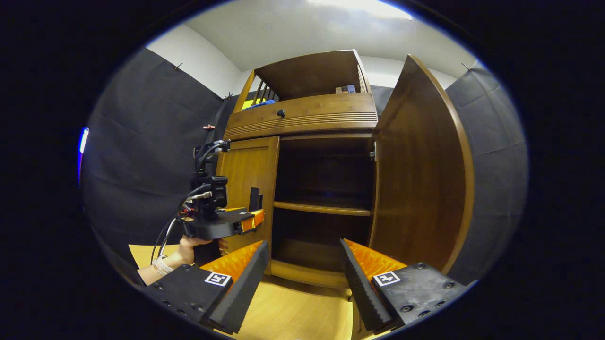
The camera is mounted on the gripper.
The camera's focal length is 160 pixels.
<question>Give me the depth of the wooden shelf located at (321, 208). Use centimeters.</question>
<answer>37.3</answer>
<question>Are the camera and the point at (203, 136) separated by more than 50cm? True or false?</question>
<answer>true</answer>
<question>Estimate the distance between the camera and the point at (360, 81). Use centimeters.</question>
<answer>61.3</answer>
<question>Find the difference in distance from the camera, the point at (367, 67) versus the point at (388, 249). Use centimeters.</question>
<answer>105.5</answer>
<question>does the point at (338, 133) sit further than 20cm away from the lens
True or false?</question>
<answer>true</answer>
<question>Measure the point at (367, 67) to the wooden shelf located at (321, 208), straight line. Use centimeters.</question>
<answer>187.7</answer>
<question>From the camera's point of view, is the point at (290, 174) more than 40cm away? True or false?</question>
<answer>true</answer>
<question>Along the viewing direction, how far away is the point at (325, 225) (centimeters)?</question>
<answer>69.7</answer>
